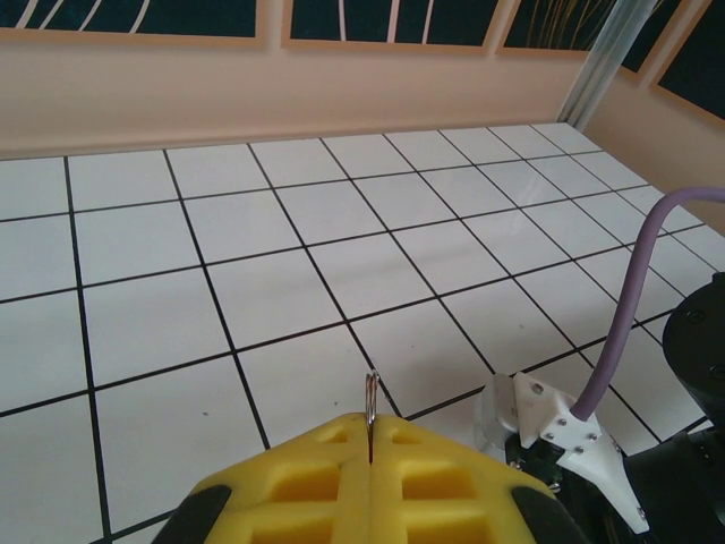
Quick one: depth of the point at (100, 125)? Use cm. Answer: about 51.6 cm
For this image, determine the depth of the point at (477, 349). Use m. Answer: about 0.403 m
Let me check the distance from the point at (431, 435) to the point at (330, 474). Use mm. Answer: about 20 mm
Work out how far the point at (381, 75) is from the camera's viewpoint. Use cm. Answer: about 63.5 cm
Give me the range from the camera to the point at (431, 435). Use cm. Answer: about 8.1 cm
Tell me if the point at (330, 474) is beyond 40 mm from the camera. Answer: yes
